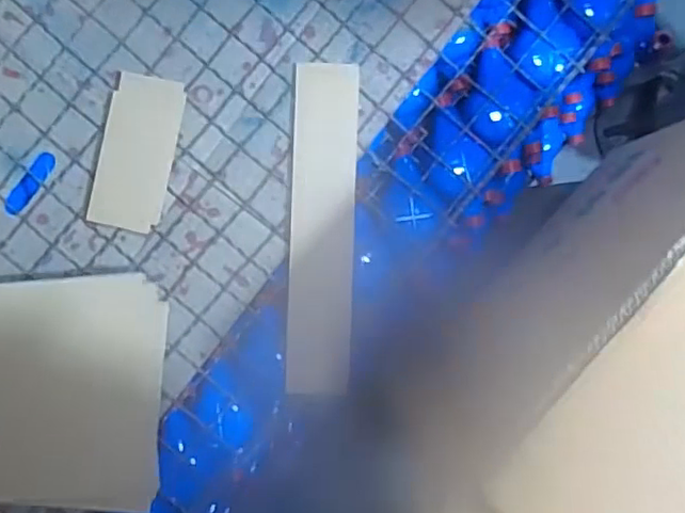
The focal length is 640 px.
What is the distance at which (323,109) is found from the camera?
27.78 inches

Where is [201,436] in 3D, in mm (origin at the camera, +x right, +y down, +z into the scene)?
(-169, 214, 768)

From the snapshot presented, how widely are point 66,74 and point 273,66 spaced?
0.232m

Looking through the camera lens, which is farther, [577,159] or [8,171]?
[577,159]

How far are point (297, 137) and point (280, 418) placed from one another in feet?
1.114

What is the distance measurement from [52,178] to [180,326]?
222mm

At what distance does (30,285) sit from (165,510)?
0.307 m

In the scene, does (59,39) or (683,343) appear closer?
(683,343)

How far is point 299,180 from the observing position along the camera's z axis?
0.711m

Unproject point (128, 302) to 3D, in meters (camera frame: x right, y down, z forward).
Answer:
(-0.279, 0.059, 0.827)

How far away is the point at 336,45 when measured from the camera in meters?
0.706

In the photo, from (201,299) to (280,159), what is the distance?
183 millimetres

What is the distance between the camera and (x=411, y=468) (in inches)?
29.84

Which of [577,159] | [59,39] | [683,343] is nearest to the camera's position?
[683,343]

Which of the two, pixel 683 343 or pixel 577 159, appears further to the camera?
pixel 577 159

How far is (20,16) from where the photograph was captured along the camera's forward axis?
681 millimetres

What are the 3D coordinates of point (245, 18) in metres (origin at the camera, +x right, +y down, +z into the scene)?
(-0.109, -0.268, 0.698)

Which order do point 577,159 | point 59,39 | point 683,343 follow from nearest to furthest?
point 683,343, point 59,39, point 577,159

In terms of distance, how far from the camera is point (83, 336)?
800 mm

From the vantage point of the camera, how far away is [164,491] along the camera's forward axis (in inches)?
29.65

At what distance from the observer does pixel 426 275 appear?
2.449ft

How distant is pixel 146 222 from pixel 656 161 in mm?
521

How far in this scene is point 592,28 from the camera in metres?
0.715
